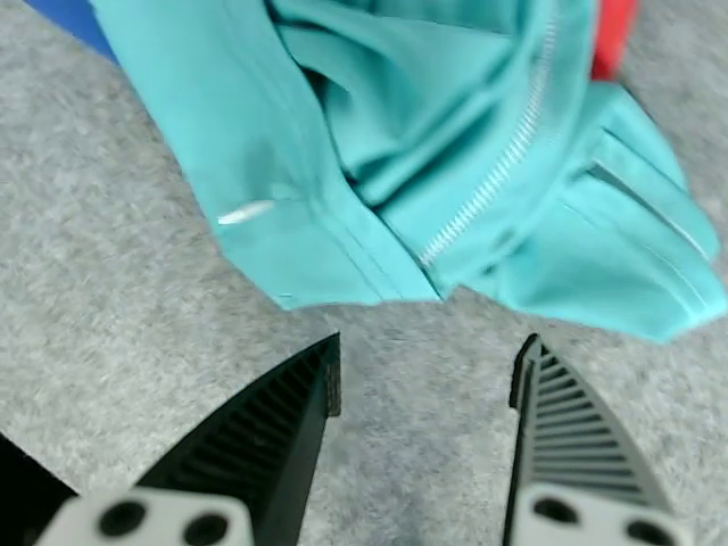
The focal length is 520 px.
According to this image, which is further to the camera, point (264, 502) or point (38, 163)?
point (38, 163)

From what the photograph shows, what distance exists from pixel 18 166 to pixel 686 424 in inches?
11.97

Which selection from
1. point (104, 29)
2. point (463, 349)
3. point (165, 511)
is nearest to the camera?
point (165, 511)

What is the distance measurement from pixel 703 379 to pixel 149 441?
0.246m

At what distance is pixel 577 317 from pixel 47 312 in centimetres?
21.8

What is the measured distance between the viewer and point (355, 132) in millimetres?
163

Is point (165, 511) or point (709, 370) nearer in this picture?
point (165, 511)

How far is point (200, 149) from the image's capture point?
7.14 inches

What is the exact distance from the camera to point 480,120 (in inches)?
6.53

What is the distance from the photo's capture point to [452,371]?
8.86 inches

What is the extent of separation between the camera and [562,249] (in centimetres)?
19.2

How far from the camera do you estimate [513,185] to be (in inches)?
6.90

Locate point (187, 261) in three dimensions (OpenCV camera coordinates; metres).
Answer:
(-0.070, -0.003, 0.216)

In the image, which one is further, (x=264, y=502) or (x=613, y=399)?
(x=613, y=399)

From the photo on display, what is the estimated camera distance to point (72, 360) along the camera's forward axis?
8.95 inches

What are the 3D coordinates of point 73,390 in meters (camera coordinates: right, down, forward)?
(-0.126, 0.054, 0.231)

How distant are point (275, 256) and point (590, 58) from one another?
12.7 centimetres

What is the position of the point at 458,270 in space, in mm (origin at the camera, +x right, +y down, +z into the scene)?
(38, 1, 191)

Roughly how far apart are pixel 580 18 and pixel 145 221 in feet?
0.574

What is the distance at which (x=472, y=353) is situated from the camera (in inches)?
8.77

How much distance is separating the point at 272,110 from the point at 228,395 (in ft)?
0.418

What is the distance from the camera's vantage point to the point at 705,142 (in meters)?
0.205

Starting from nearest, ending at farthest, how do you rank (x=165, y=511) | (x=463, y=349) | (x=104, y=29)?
(x=165, y=511)
(x=104, y=29)
(x=463, y=349)
